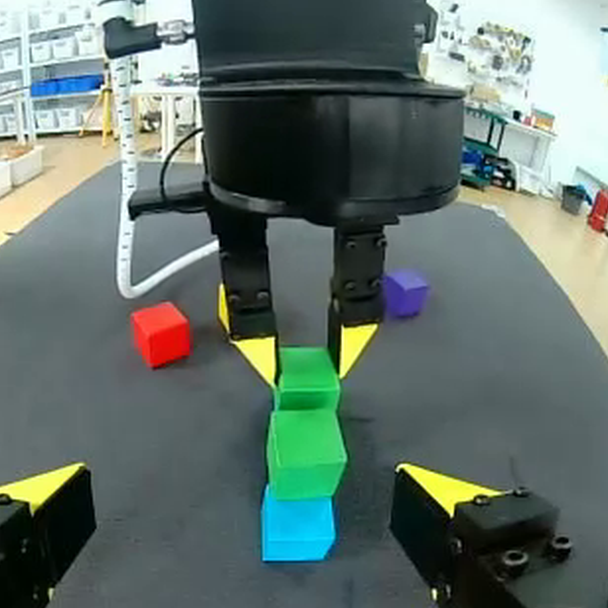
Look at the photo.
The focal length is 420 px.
Prompt: Looking from the camera, where would a wedge on the red cube seen at <162, 334> stop it from drifting sideways into the green cube seen at <304, 439>, right or left?
Response: right

Prompt: If a detector's box for the purple cube seen at <405, 285> landed squarely on the red cube seen at <162, 334>, is the box displaced to the left or right of where it belongs?
Response: left

Prompt: If a ripple spread out evenly in all directions from the camera, which object would it pass first, the purple cube seen at <405, 285> or the green cube seen at <304, 439>?
Response: the green cube

Prompt: Starting a slow downward pan at the top of the picture, which would a viewer see before the other: the green cube seen at <304, 439> or the red cube seen at <162, 334>?
Response: the red cube

Prompt: Suppose a radar at the camera lens pinged once. Would the echo off the red cube seen at <162, 334> arrive before the echo off the green cube seen at <304, 439>?
Response: no

Prompt: In Hebrew reading order, which of the blue cube seen at <299, 528> or the purple cube seen at <405, 285> would be read last?
Response: the blue cube

